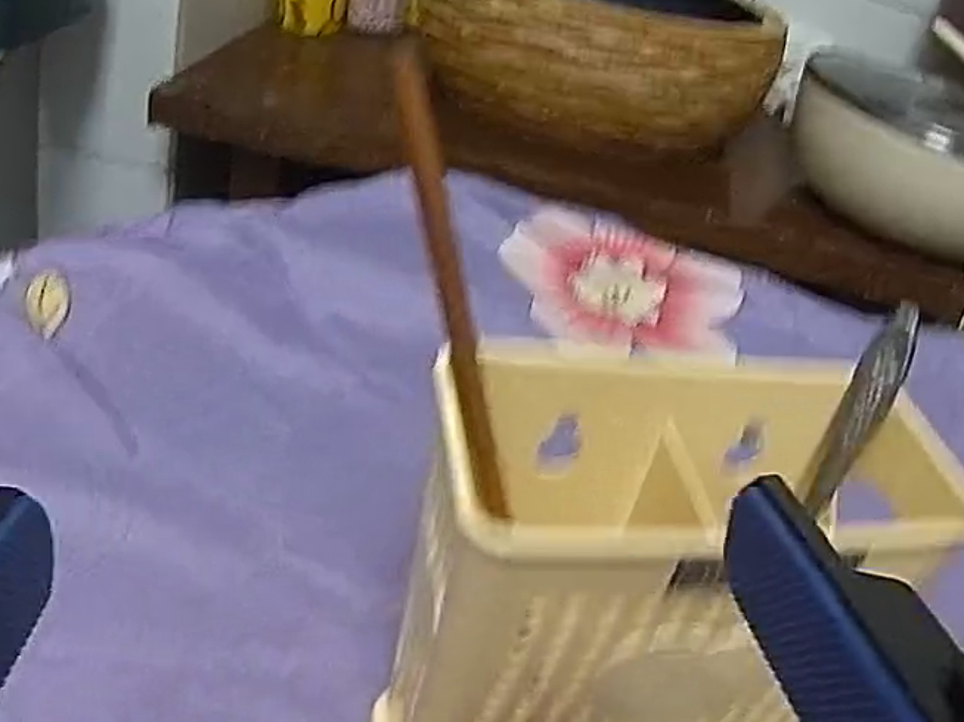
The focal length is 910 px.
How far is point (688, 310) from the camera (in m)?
0.57
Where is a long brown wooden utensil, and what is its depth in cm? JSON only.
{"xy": [453, 306], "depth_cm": 22.2}
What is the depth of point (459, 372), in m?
0.22
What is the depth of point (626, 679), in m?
0.20
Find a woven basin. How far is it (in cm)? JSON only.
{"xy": [577, 46], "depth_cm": 74.9}
